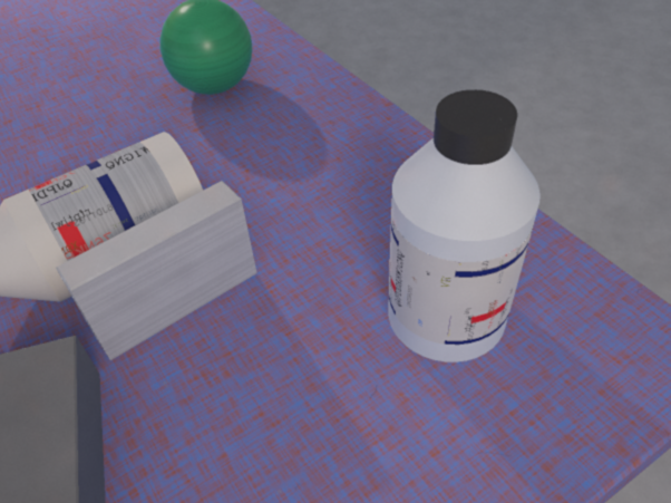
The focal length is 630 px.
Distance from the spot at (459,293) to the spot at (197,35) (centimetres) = 27.1
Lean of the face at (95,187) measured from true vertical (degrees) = 73
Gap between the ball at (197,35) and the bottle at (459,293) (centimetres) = 20.4
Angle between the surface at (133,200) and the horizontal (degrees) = 45
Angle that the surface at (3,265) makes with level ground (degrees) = 59
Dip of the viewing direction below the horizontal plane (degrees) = 47
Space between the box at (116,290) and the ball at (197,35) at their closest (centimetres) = 14.8
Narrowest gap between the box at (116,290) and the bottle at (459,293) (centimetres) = 7.7
